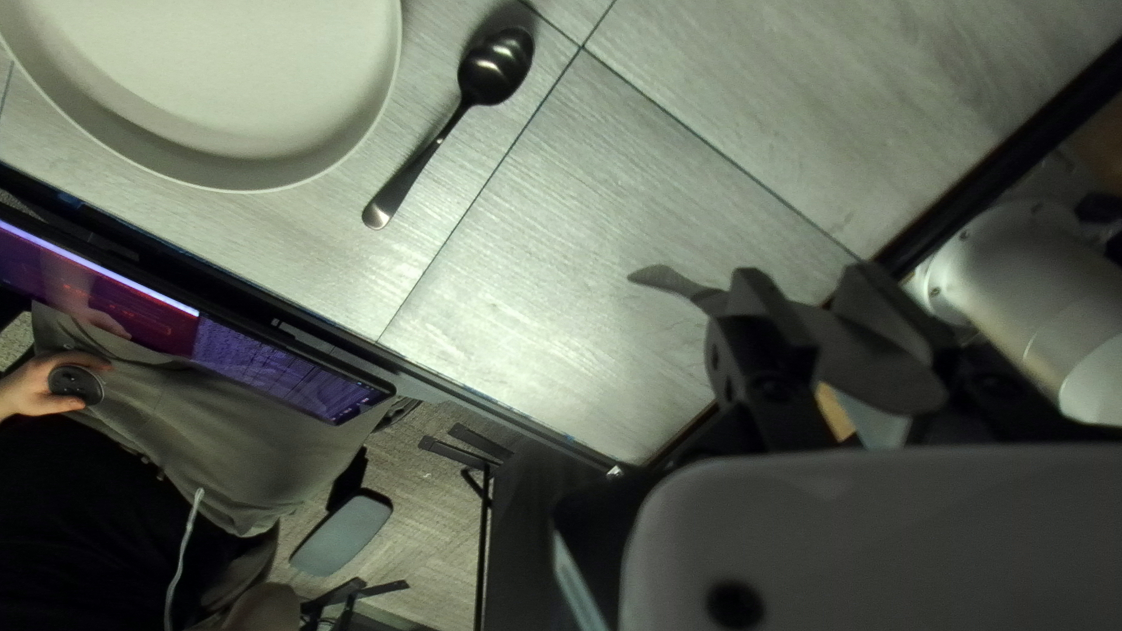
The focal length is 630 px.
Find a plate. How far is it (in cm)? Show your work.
Location: (228, 90)
Endpoints: (44, 96), (388, 96)
Size in pixels = 388 - 44 = 344 px
Real size ≈ 22.5 cm
Depth = focal length * real size / size in pixels = 630 * 22.5 / 344 = 41.2 cm
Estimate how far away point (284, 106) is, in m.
0.447
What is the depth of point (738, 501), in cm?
7.8
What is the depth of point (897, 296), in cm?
13.8
